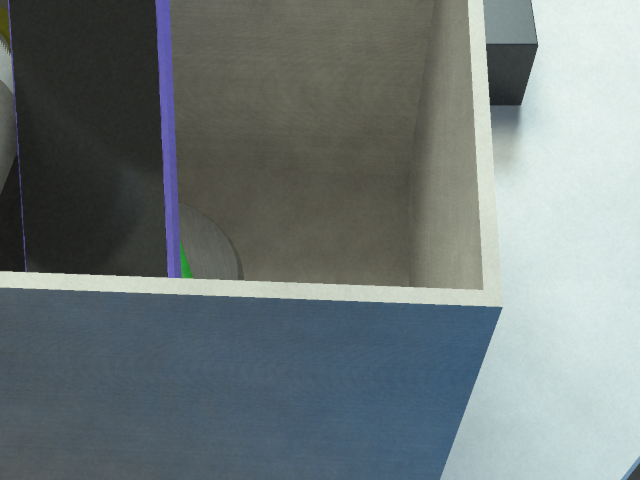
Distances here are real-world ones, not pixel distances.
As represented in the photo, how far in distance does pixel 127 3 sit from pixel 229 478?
0.19 meters

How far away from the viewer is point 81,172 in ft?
1.25

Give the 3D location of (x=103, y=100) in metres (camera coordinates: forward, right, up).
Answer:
(0.372, -0.081, 0.052)

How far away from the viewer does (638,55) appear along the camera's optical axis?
60.3 centimetres

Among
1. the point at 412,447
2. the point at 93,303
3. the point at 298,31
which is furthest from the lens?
the point at 298,31

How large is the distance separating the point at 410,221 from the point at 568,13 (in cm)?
19.7

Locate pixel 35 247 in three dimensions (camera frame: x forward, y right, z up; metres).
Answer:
(0.393, -0.113, -0.003)

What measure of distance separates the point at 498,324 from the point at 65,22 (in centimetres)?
26.2

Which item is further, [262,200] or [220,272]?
[262,200]

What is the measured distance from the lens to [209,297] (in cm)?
26.6

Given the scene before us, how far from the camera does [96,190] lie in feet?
1.24

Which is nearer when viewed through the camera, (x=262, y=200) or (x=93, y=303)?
(x=93, y=303)

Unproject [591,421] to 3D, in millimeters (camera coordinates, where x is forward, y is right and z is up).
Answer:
(481, 131, -88)

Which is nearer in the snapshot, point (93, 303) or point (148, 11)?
point (93, 303)

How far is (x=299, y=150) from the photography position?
536 mm

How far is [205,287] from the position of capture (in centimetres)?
26.7

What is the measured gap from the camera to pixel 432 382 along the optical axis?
30.9 centimetres

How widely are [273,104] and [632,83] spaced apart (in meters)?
0.23

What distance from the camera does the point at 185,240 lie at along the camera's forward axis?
47.3 centimetres

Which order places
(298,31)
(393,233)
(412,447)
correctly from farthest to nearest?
1. (393,233)
2. (298,31)
3. (412,447)

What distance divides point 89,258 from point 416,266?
16.3cm

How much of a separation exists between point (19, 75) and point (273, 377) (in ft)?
0.54

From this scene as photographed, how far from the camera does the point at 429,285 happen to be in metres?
0.41
